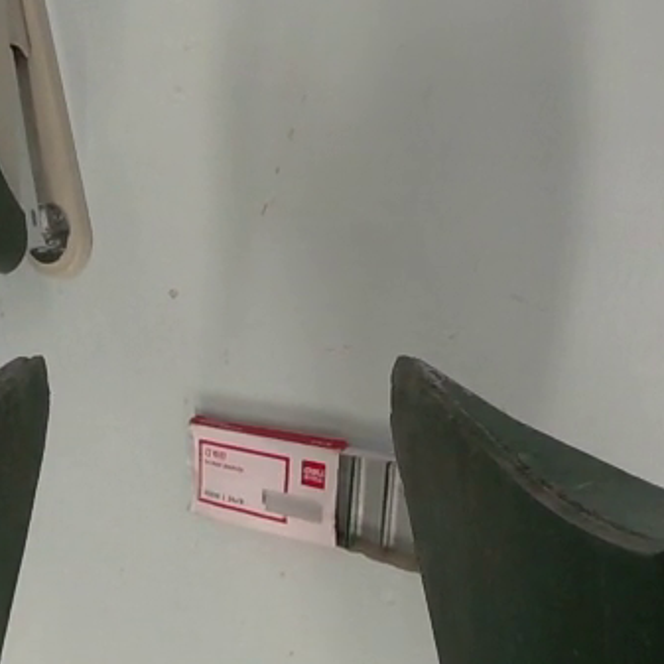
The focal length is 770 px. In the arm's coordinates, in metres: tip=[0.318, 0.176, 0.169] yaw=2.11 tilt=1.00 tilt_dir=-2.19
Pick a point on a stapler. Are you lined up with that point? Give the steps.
Stapler: at (10, 186)
Spot straight below the gripper: (440, 328)
Gap right in the image ~ -0.164 m
Gap up in the image ~ 0.057 m
Image right, in the arm's axes = (cos(yaw), sin(yaw)) = (cos(2.11), sin(2.11)) = (-0.513, 0.858)
Image up, in the arm's axes = (-sin(yaw), cos(yaw)) = (-0.858, -0.513)
Move = gap right * image right + gap up * image up = -0.164 * (-0.513, 0.858) + 0.057 * (-0.858, -0.513) = (0.035, -0.170) m
Target = tip + move = (0.318, 0.176) + (0.035, -0.170) = (0.353, 0.006) m
Length of the move = sqrt(0.035**2 + (-0.170)**2) = 0.174 m
Lined up (within 0.02 m)? 0.174 >= 0.02, so no
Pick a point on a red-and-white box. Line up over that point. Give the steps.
Red-and-white box: at (261, 477)
Spot straight below the gripper: (440, 328)
Gap right in the image ~ -0.067 m
Gap up in the image ~ -0.060 m
Image right, in the arm's axes = (cos(yaw), sin(yaw)) = (cos(2.11), sin(2.11)) = (-0.513, 0.858)
Image up, in the arm's axes = (-sin(yaw), cos(yaw)) = (-0.858, -0.513)
Move = gap right * image right + gap up * image up = -0.067 * (-0.513, 0.858) + (-0.060) * (-0.858, -0.513) = (0.086, -0.027) m
Target = tip + move = (0.318, 0.176) + (0.086, -0.027) = (0.404, 0.149) m
Length of the move = sqrt(0.086**2 + (-0.027)**2) = 0.090 m
Lined up before moving (within 0.02 m)? 0.090 >= 0.02, so no
